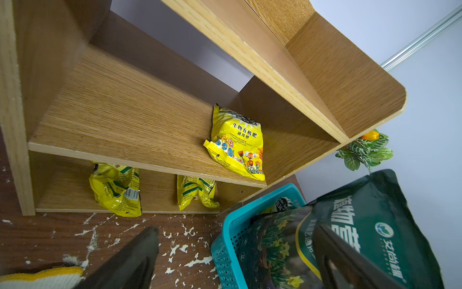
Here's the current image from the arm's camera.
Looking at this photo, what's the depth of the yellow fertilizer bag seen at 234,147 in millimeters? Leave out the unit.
254

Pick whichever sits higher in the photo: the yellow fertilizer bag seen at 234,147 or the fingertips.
the yellow fertilizer bag seen at 234,147

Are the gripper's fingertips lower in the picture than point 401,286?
no

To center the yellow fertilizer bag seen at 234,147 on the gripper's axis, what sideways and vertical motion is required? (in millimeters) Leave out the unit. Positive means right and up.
[4, -33]

